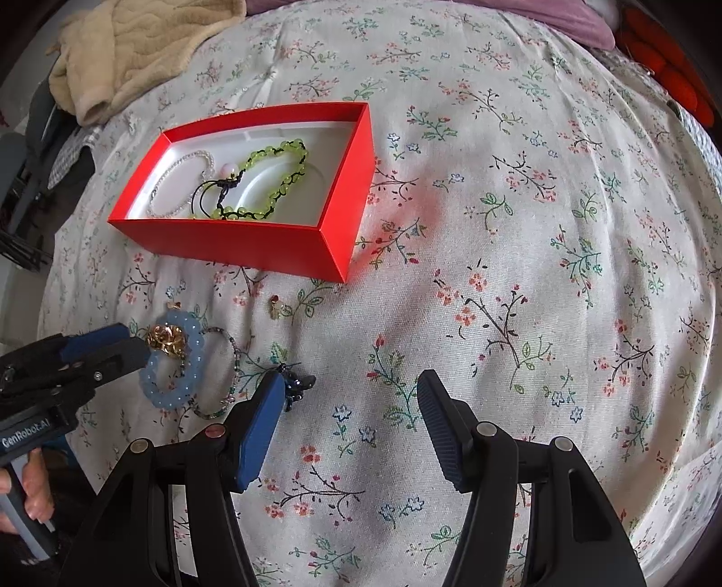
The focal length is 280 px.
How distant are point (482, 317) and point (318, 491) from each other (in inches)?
5.54

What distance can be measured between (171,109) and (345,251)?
413 millimetres

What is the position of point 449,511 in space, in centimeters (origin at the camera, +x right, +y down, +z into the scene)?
(5.4, 11.6, 11.9)

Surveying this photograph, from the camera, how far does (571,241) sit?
151 mm

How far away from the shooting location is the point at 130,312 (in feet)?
0.635

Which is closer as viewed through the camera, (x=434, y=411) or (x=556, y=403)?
(x=434, y=411)

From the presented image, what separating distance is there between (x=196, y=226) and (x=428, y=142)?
0.595ft

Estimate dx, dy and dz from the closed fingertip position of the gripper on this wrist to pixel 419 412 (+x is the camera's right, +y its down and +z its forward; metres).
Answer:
(0.035, 0.022, 0.013)

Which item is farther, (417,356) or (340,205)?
(417,356)

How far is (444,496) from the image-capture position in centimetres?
12.3

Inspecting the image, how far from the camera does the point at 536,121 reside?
0.588ft

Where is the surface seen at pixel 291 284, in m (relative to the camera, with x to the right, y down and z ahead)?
(-0.041, -0.014, 0.177)

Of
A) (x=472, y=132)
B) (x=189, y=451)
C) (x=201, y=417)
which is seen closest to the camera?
(x=189, y=451)

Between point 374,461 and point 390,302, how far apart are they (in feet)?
0.304

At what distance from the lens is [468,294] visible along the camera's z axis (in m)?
0.153

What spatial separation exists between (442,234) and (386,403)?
10.8 cm

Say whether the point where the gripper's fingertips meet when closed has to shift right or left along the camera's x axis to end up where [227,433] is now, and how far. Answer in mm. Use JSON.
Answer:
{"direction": "left", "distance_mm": 40}

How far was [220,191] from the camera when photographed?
0.154m

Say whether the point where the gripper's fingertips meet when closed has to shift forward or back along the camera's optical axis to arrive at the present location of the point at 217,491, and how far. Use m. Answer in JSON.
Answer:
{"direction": "back", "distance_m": 0.078}

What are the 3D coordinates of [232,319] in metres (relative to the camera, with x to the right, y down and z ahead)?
(-0.083, 0.009, 0.177)

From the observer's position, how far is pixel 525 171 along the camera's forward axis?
0.558 feet

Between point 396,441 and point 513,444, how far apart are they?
86 mm

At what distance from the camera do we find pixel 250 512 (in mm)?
133

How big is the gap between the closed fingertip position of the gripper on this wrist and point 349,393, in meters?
0.028

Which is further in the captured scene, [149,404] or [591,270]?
[149,404]

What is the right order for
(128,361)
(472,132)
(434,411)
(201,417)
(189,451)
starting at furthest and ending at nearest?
(472,132), (201,417), (128,361), (434,411), (189,451)

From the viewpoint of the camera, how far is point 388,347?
156mm
